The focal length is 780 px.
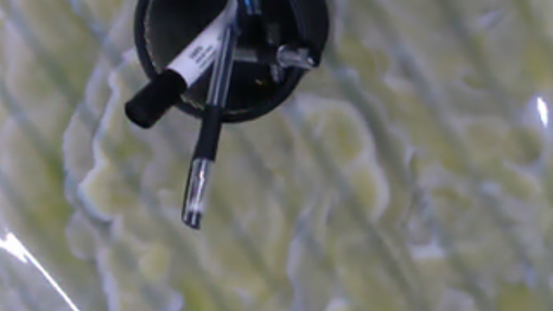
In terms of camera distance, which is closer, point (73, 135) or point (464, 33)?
point (464, 33)

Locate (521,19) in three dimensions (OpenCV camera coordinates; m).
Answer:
(0.150, -0.084, 0.467)

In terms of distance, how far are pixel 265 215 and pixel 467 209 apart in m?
0.137

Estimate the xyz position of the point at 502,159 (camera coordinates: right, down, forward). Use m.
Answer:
(0.146, 0.003, 0.493)

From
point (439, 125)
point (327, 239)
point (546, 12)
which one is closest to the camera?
point (546, 12)

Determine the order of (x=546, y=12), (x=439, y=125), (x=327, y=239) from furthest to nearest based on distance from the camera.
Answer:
(x=327, y=239)
(x=439, y=125)
(x=546, y=12)

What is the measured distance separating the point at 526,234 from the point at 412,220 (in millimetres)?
77

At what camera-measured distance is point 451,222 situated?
511 millimetres

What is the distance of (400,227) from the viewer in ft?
1.705

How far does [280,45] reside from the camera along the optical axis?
41.3cm

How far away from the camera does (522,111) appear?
48.2cm

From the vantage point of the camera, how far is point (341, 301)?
543mm

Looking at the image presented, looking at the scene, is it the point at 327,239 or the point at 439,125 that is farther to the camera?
the point at 327,239

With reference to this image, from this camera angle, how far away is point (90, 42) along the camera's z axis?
1.734ft

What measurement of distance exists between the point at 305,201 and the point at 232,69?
12.8 cm

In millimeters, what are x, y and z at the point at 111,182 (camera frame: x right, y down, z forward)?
(-111, 19, 553)

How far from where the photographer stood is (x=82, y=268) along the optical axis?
22.69 inches

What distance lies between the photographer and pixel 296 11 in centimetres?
39.9

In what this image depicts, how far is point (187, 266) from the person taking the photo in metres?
0.559

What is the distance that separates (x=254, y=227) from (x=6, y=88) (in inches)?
7.38

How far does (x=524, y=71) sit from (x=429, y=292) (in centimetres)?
16.5

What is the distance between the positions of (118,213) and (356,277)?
171mm
